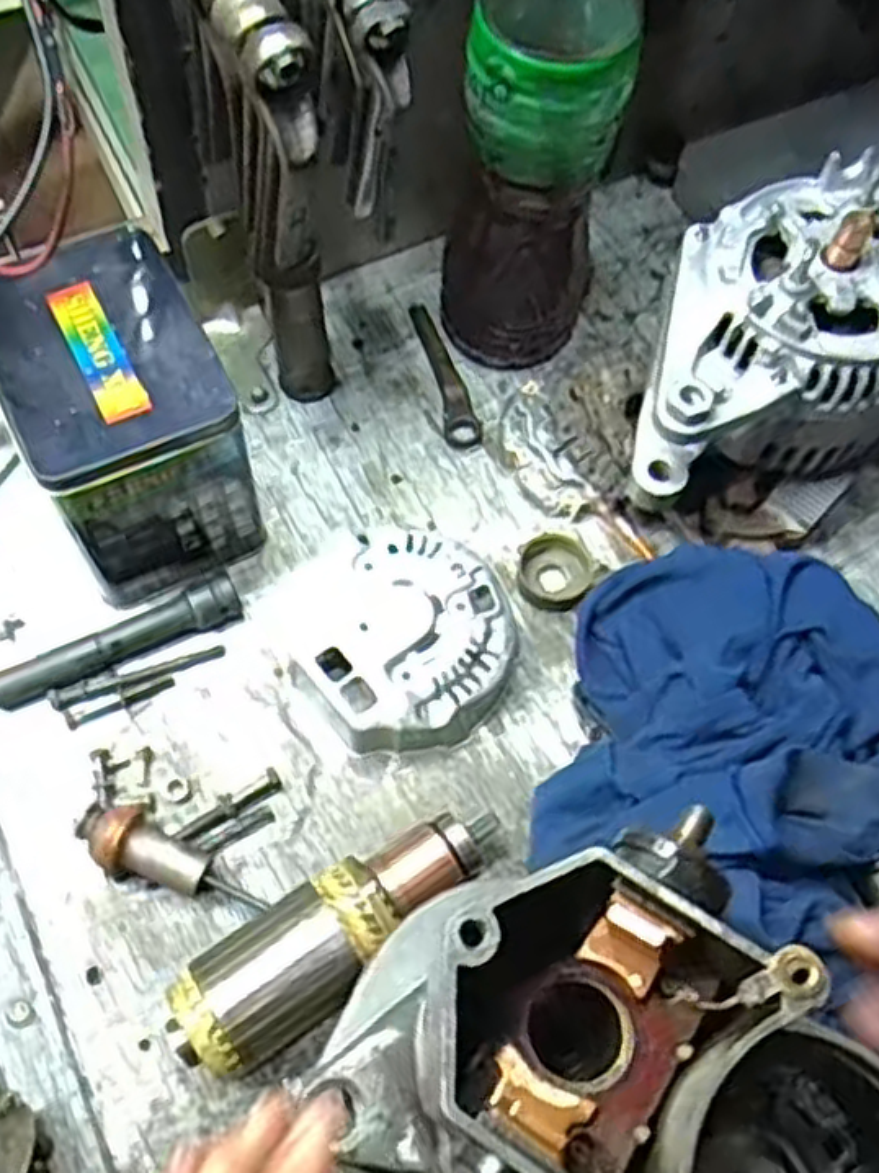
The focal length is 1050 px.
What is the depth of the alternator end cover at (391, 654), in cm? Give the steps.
Edges: (269, 633), (519, 635)
Physical size parallel to the image plane ≈ 12.4 cm
Size in pixels = √((519 − 269)² + (635 − 633)²) = 250 px
Distance from the camera = focal length × physical size / size in pixels = 1050 × 12.4 / 250 = 52.1 cm
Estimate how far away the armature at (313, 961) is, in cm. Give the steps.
Edges: (174, 1047), (497, 820)
Physical size parallel to the image plane ≈ 17.0 cm
Size in pixels = √((497 − 174)² + (1047 − 820)²) = 395 px
Distance from the camera = focal length × physical size / size in pixels = 1050 × 17.0 / 395 = 45.2 cm
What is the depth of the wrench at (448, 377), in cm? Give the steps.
Edges: (418, 303), (467, 449)
Physical size parallel to the image plane ≈ 8.9 cm
Size in pixels = √((467 − 418)² + (449 − 303)²) = 154 px
Distance from the camera = focal length × physical size / size in pixels = 1050 × 8.9 / 154 = 60.7 cm
